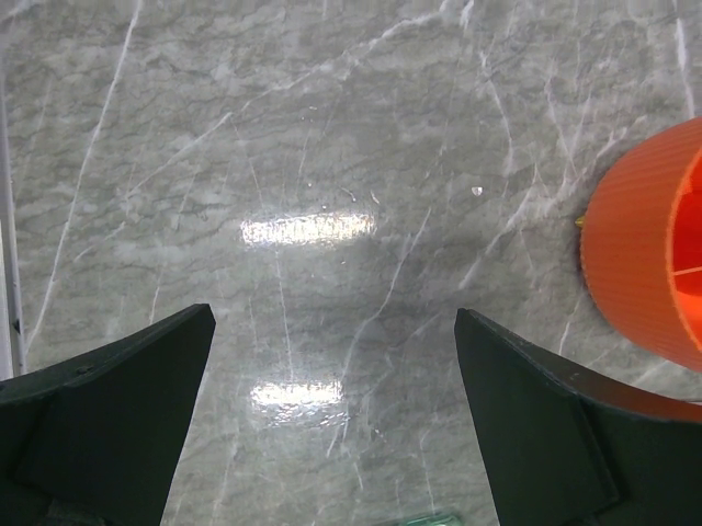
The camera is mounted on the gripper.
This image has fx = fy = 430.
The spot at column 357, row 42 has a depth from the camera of 28.8 cm.
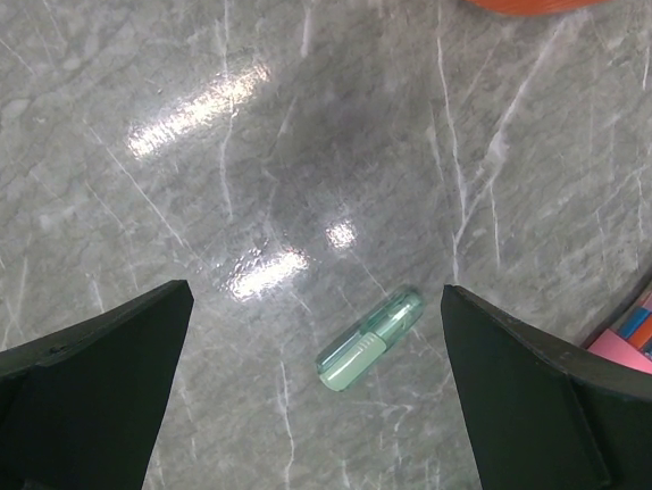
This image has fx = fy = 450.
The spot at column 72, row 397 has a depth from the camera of 8.4 cm.
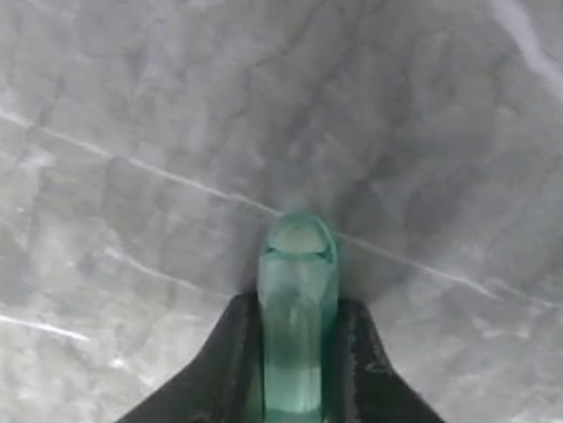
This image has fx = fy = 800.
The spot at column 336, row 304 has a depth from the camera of 13.8 cm.
